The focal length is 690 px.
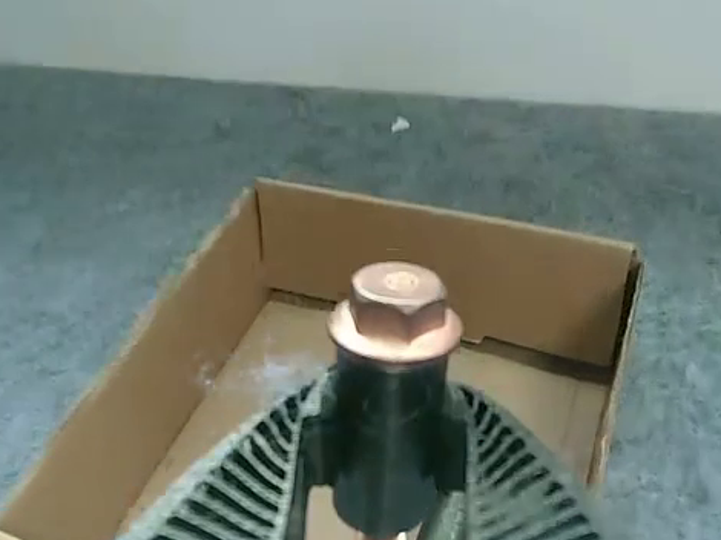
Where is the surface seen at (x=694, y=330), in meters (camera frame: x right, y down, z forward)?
(0.130, 0.024, 0.259)

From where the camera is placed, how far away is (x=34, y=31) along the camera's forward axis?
480mm

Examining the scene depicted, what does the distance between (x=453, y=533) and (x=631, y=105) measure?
25.0 cm

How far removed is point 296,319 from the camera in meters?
0.30

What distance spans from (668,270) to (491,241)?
90 mm

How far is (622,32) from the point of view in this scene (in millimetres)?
331

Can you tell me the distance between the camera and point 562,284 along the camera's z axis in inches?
9.43

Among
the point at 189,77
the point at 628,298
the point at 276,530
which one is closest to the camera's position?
the point at 276,530

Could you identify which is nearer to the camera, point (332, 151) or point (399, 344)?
point (399, 344)

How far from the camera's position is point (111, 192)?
0.39 m

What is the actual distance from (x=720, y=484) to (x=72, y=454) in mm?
202

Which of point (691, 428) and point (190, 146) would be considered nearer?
point (691, 428)

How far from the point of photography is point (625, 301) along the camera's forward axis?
0.763 ft

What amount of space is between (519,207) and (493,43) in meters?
0.10

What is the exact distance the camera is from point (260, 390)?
27.6 centimetres

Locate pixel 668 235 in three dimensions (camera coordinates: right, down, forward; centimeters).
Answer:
(13.5, -1.5, 29.4)

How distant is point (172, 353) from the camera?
0.24 meters

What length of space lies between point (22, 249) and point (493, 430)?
0.32m

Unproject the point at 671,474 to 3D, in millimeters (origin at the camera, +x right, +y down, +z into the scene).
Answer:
(104, 69, 225)

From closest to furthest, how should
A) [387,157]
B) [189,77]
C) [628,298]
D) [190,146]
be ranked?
[628,298] < [387,157] < [190,146] < [189,77]

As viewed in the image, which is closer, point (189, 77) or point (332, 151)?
point (332, 151)

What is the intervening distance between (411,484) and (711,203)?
0.25 meters

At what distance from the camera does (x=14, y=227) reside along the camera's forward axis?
0.38 meters
